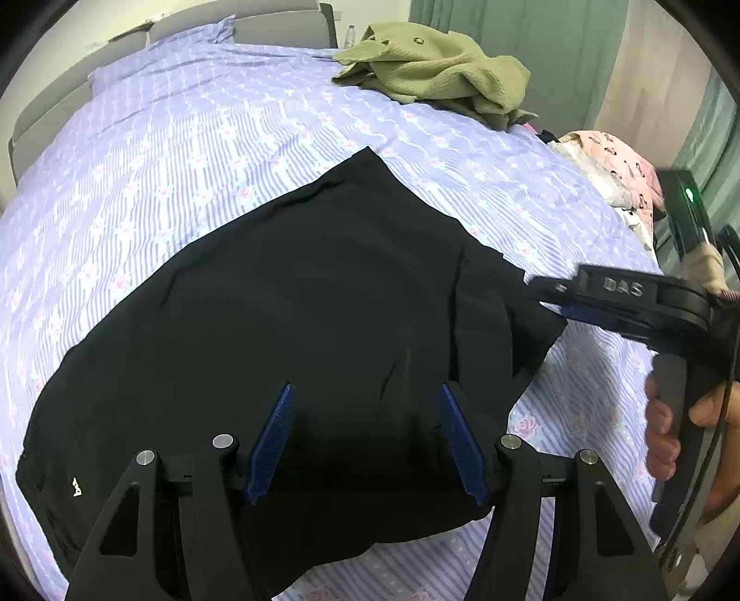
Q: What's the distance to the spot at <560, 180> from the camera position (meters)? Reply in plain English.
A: The spot at <560, 180> appears at a camera distance of 0.390 meters.
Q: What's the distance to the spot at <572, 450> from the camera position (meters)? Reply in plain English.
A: The spot at <572, 450> appears at a camera distance of 0.175 meters.
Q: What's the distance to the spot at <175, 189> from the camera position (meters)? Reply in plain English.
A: The spot at <175, 189> appears at a camera distance of 0.266 meters.
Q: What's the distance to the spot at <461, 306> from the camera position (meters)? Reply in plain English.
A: The spot at <461, 306> appears at a camera distance of 0.219 meters.
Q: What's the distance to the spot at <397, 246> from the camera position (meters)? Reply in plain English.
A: The spot at <397, 246> appears at a camera distance of 0.245 meters.
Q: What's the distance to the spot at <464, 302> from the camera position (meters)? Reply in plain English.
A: The spot at <464, 302> appears at a camera distance of 0.222 meters.
